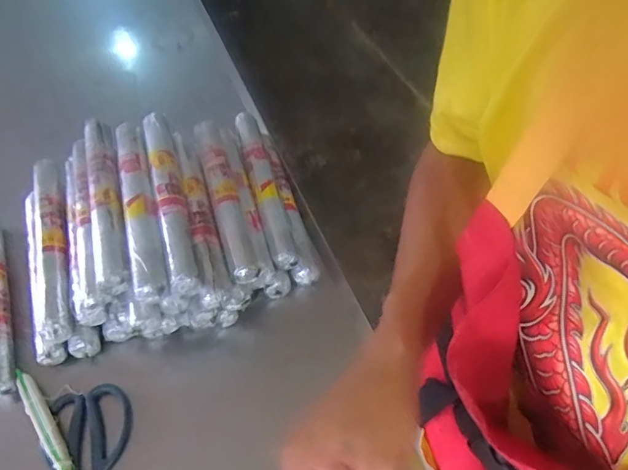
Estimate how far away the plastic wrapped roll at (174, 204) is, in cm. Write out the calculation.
Opposite edges: (155, 112), (187, 296)
Actual span ≈ 23.4 cm
Span in pixels = √((187 - 155)² + (296 - 112)²) = 187 px
Focal length ≈ 490 px
Distance from the camera = focal length · actual span / span in pixels = 490 · 23.4 / 187 = 61.3 cm
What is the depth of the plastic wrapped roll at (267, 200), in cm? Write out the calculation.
Opposite edges: (243, 112), (289, 270)
Actual span ≈ 23.4 cm
Span in pixels = √((289 - 243)² + (270 - 112)²) = 165 px
Distance from the camera = focal length · actual span / span in pixels = 490 · 23.4 / 165 = 69.5 cm
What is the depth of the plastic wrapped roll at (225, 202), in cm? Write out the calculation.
Opposite edges: (203, 122), (248, 283)
Actual span ≈ 22.2 cm
Span in pixels = √((248 - 203)² + (283 - 122)²) = 167 px
Distance from the camera = focal length · actual span / span in pixels = 490 · 22.2 / 167 = 65.1 cm
